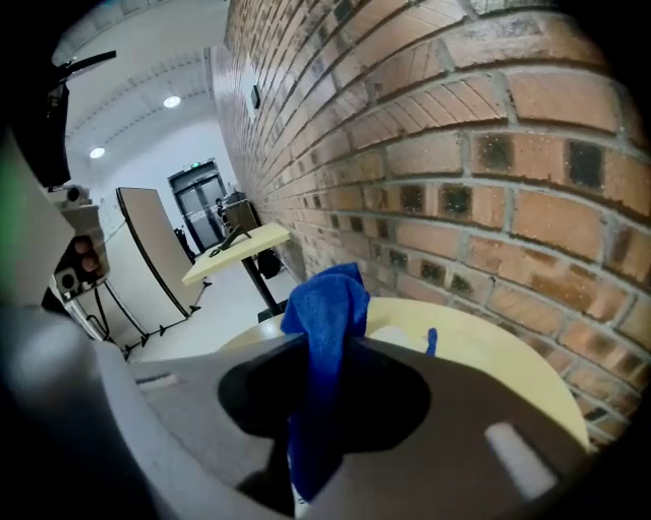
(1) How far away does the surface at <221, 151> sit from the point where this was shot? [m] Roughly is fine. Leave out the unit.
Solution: 3.75
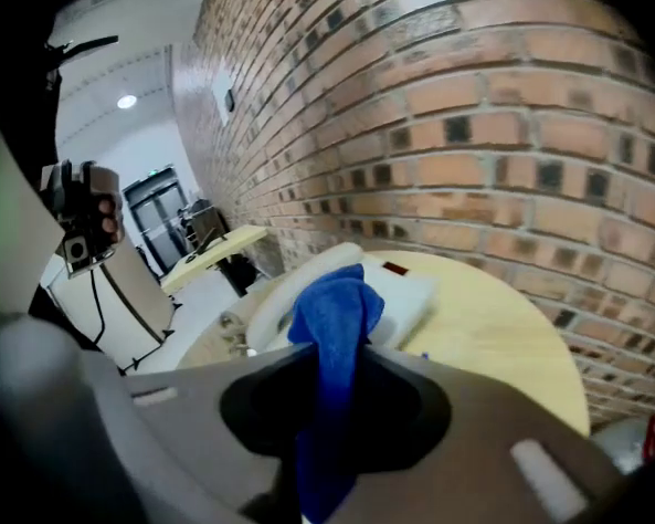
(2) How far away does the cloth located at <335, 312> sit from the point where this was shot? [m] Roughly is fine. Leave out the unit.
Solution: 0.10
